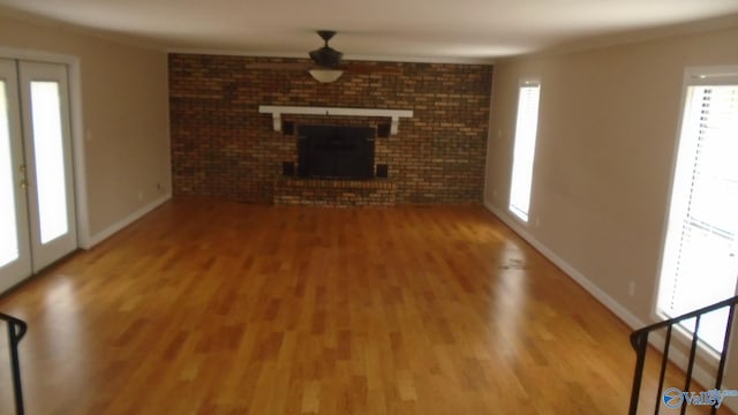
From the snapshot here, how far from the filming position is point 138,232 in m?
7.00

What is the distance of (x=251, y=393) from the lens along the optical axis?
3.44 metres

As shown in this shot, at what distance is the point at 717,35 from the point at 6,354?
4.98 m

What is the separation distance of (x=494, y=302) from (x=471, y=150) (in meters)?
4.59

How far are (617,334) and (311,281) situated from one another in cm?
265

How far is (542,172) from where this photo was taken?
264 inches

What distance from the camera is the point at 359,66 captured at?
5.45 meters

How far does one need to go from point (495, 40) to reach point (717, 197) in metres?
2.69

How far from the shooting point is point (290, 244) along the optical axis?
6699 millimetres

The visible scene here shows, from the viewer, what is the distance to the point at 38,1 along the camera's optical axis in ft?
12.7

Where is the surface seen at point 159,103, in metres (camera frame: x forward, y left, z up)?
(8.48, 3.05, 1.52)

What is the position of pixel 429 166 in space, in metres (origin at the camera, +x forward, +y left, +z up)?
(9.23, -0.96, 0.65)

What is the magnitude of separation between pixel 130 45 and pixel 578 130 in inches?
212

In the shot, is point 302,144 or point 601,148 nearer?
point 601,148

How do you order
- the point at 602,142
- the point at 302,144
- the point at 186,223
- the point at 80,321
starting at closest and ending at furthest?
the point at 80,321
the point at 602,142
the point at 186,223
the point at 302,144

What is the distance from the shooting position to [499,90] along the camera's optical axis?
8641 mm

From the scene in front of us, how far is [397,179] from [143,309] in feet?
17.3

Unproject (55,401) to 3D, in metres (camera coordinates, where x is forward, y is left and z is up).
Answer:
(3.27, 1.76, -1.09)

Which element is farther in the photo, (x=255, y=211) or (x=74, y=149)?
(x=255, y=211)

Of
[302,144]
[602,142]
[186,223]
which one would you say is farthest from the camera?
[302,144]

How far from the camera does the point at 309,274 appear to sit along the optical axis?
18.5 feet

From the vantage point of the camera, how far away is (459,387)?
358 cm
